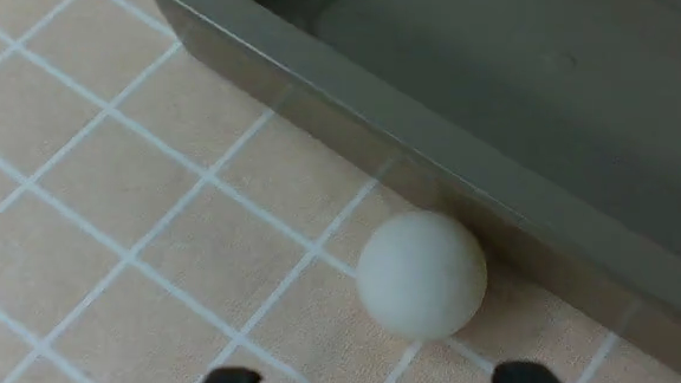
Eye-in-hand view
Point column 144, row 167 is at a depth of 37.6 centimeters.
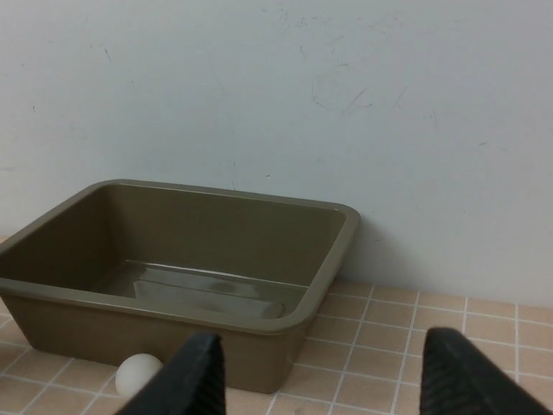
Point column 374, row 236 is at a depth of 68.7 centimeters.
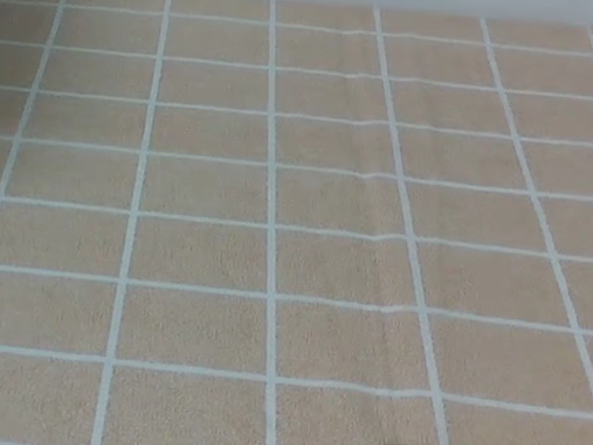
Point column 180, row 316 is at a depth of 38.8 centimeters.
